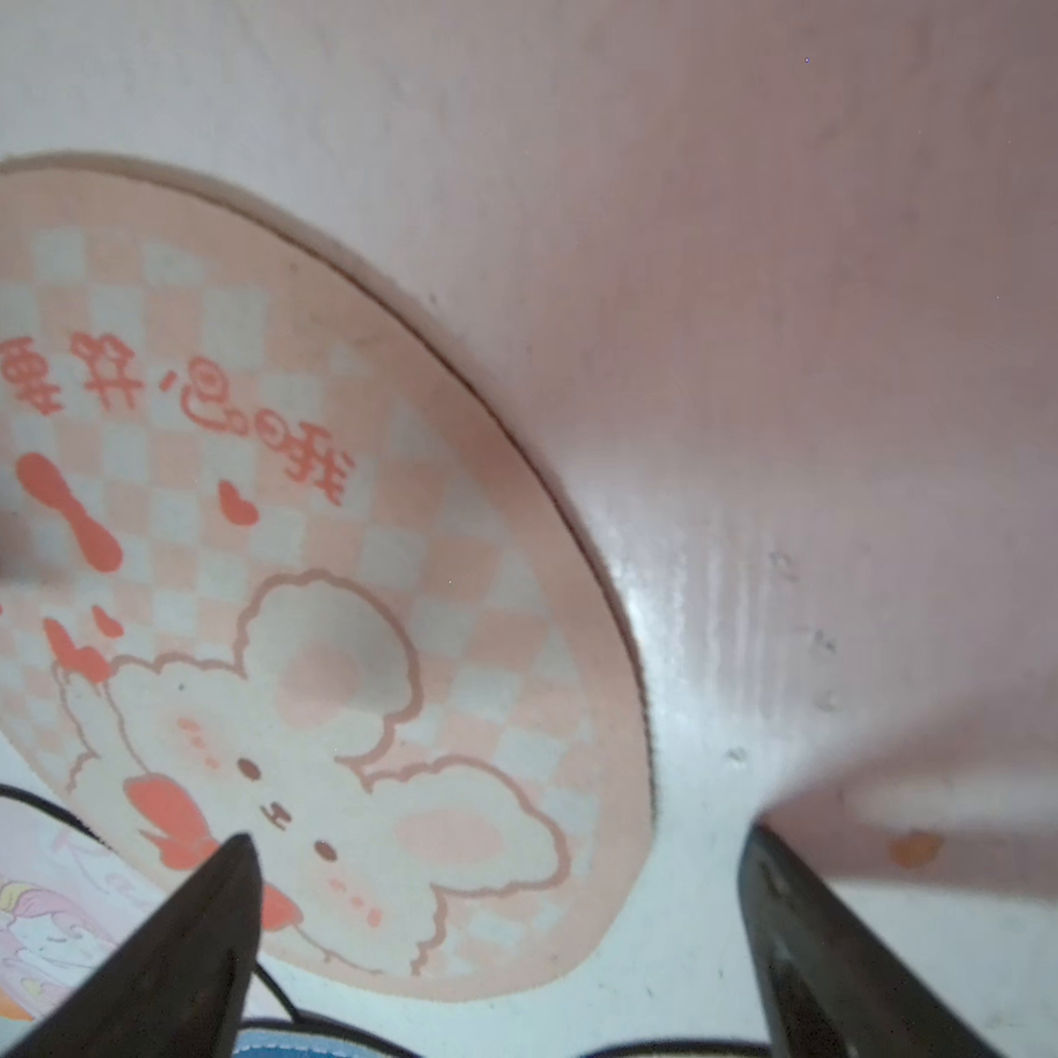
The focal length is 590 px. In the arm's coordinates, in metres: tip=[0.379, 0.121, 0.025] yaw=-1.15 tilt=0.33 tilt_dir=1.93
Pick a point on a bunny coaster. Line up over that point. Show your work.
Bunny coaster: at (259, 589)
Spot straight below the gripper: (543, 787)
Error right in the picture ≈ -0.056 m
Error up in the picture ≈ 0.028 m
Picture right, in the arm's axes = (cos(yaw), sin(yaw)) = (cos(-1.15), sin(-1.15)) = (0.408, -0.913)
Picture up, in the arm's axes = (-sin(yaw), cos(yaw)) = (0.913, 0.408)
Move = error right × picture right + error up × picture up = -0.056 × (0.408, -0.913) + 0.028 × (0.913, 0.408) = (0.003, 0.063) m
Goal = tip + move = (0.379, 0.121) + (0.003, 0.063) = (0.382, 0.184) m
Distance to move = √(0.003² + 0.063²) = 0.063 m
Already lined up (within 0.02 m)? 0.063 ≥ 0.02, so no
